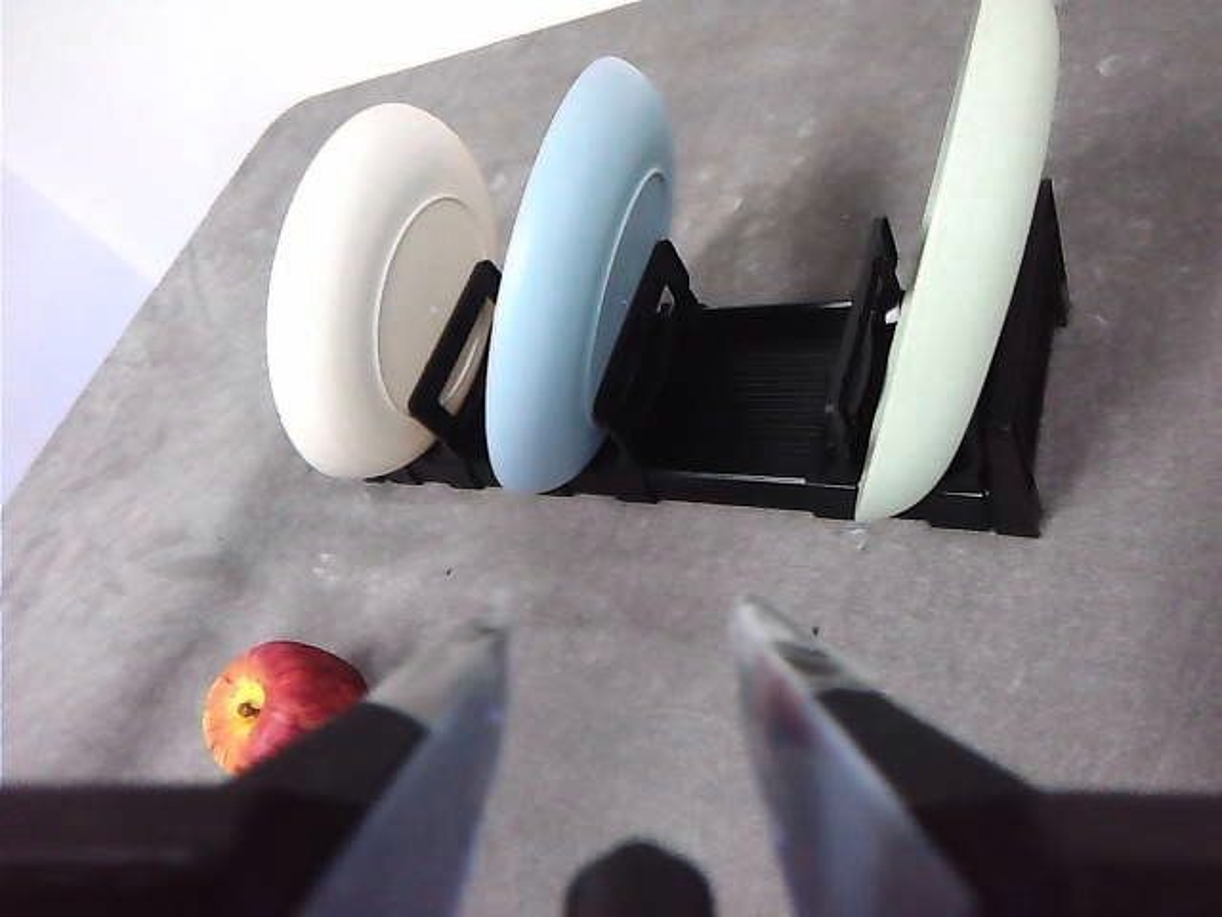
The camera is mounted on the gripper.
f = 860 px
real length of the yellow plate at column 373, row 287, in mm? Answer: 188 mm
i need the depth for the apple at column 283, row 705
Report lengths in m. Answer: 0.408 m
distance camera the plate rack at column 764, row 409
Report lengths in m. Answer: 0.436 m
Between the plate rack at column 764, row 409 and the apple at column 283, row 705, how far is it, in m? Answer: 0.273 m
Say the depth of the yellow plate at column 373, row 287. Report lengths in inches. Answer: 16.3 in
